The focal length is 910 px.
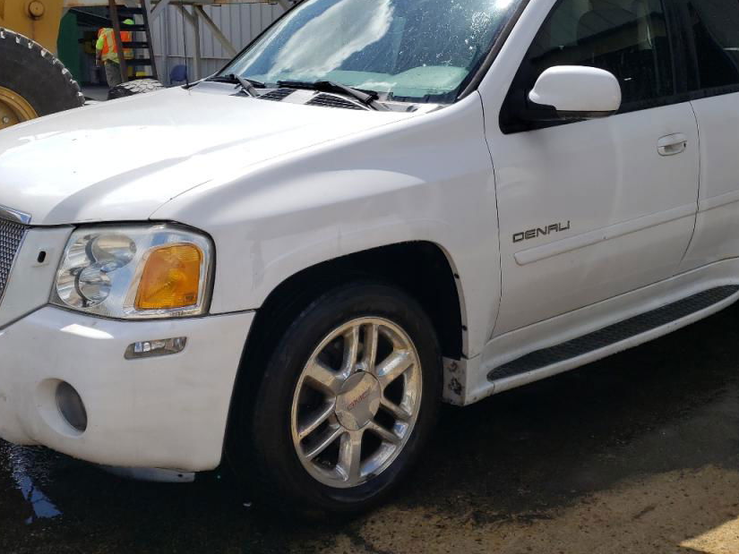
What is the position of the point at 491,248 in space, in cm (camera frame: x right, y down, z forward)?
(41, -10, 306)

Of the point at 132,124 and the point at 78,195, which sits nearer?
the point at 78,195

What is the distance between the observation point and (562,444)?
354 cm

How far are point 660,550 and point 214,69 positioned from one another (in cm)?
1426

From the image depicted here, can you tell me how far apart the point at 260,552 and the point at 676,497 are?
1.42 metres

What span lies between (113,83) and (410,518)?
1202cm

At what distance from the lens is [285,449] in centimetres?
272

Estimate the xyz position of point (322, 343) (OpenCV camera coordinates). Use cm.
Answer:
(-14, 20, 273)

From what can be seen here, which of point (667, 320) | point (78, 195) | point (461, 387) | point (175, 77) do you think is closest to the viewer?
point (78, 195)

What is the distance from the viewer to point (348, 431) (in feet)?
9.56

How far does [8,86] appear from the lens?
614cm

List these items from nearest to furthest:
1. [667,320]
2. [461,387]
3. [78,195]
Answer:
[78,195], [461,387], [667,320]

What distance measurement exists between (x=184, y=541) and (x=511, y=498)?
3.58ft

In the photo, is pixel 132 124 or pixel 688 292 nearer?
pixel 132 124

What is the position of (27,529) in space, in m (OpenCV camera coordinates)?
(-1.08, 0.79, 2.93)

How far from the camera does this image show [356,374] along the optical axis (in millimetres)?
2887

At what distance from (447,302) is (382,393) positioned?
1.31 feet

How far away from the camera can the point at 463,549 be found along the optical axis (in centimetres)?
283

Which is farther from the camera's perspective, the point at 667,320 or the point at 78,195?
the point at 667,320

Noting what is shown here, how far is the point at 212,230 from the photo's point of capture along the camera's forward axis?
2474 mm

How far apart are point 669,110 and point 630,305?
82 centimetres

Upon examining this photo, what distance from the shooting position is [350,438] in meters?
2.93

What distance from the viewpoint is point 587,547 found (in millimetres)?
2849
